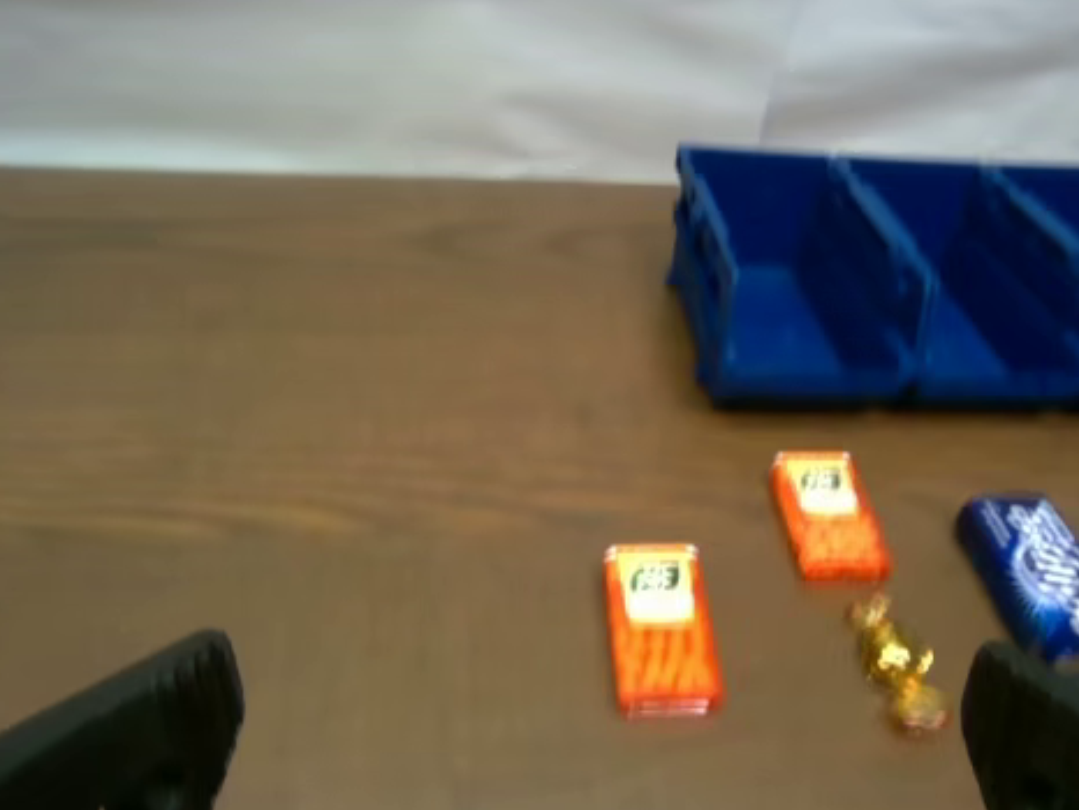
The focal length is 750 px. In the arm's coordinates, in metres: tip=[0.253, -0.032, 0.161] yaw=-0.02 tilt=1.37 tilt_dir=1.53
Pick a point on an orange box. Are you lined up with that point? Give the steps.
Orange box: pixel (658, 626)
Going straight down, the gripper lands: below the picture
Gap right in the picture ≈ 0.035 m
Gap up in the picture ≈ 0.121 m
Picture right, in the arm's axes = (cos(yaw), sin(yaw)) = (cos(-0.02), sin(-0.02)) = (1.000, -0.020)
Picture up, in the arm's axes = (-sin(yaw), cos(yaw)) = (0.020, 1.000)
Move = gap right × picture right + gap up × picture up = 0.035 × (1.000, -0.020) + 0.121 × (0.020, 1.000) = (0.037, 0.120) m
Target = tip + move = (0.253, -0.032) + (0.037, 0.120) = (0.290, 0.088) m
Length of the move = √(0.037² + 0.120²) = 0.126 m
Lined up (within 0.02 m)? 0.126 ≥ 0.02, so no
